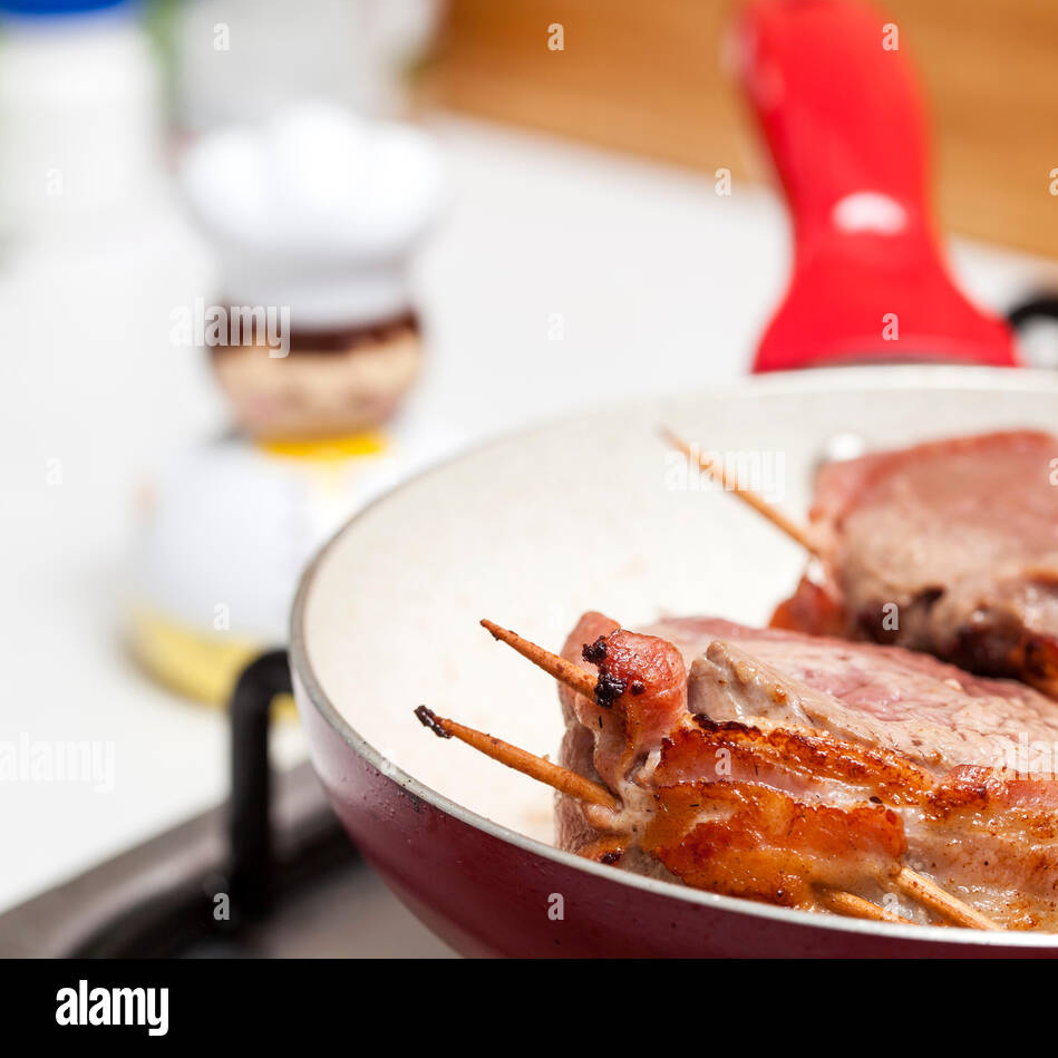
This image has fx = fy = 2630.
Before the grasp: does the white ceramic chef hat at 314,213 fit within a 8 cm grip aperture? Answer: yes
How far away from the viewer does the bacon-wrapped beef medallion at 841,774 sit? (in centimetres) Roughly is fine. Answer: It's about 27 cm away.
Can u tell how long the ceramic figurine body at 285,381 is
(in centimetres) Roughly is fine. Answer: That's around 9 cm.
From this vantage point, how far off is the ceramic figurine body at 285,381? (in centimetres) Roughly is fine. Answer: Close to 39 cm.
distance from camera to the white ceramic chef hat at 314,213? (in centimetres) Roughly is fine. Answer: Looks like 38 cm.
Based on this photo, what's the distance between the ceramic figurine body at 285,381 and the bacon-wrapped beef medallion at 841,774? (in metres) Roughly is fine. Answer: I get 0.15 m.
